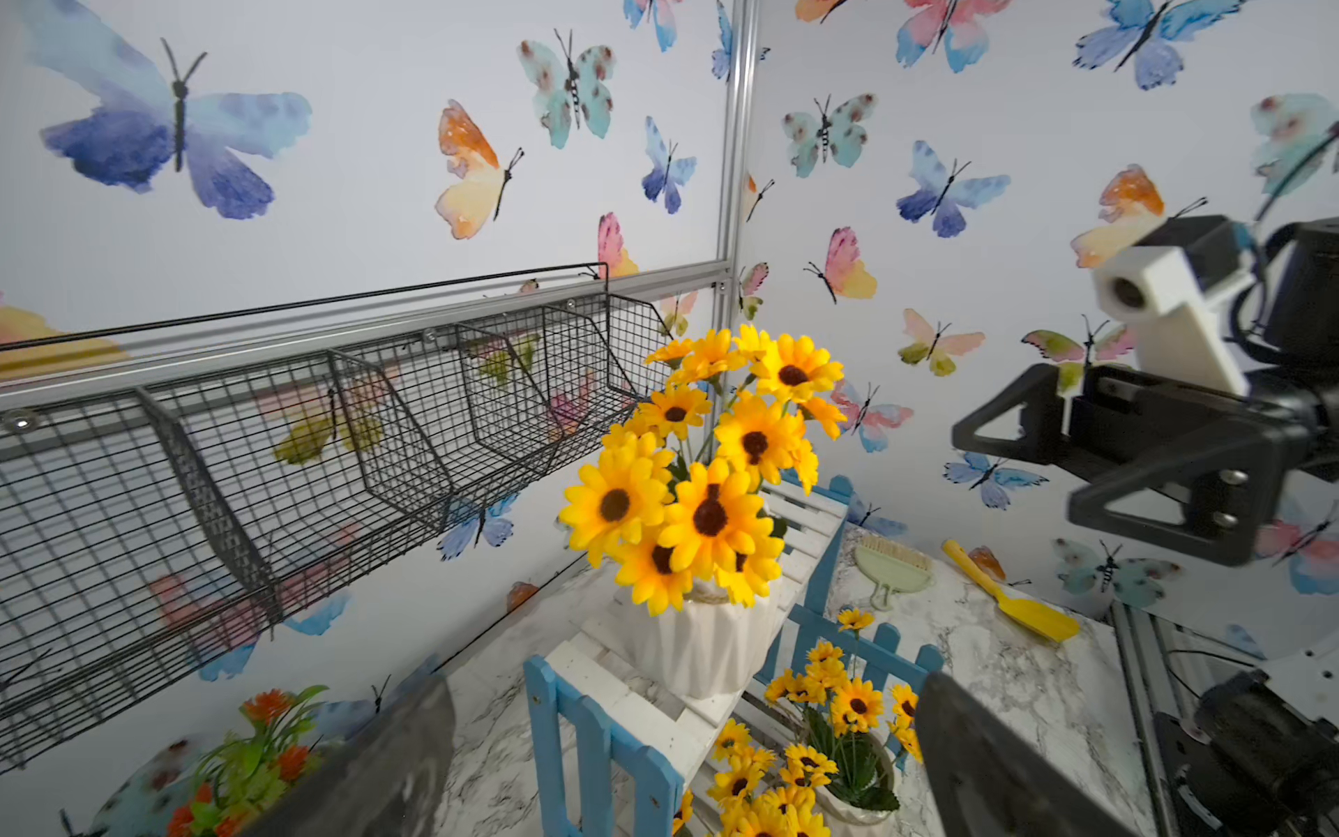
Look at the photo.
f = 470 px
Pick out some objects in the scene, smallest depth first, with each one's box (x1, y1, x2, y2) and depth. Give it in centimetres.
- yellow artificial sunflower: [559, 442, 668, 567], 16.5 cm
- yellow artificial sunflower: [659, 458, 771, 580], 16.7 cm
- yellow artificial sunflower: [609, 527, 694, 617], 18.2 cm
- yellow artificial sunflower: [716, 518, 785, 608], 18.9 cm
- yellow artificial sunflower: [751, 334, 843, 402], 20.0 cm
- yellow artificial sunflower: [715, 393, 804, 485], 21.1 cm
- white and blue wooden stand: [524, 481, 943, 837], 23.3 cm
- yellow artificial sunflower: [639, 385, 711, 440], 25.0 cm
- yellow artificial sunflower: [785, 744, 838, 774], 34.3 cm
- yellow artificial sunflower: [832, 679, 884, 732], 36.3 cm
- yellow plastic shovel: [942, 539, 1080, 642], 66.6 cm

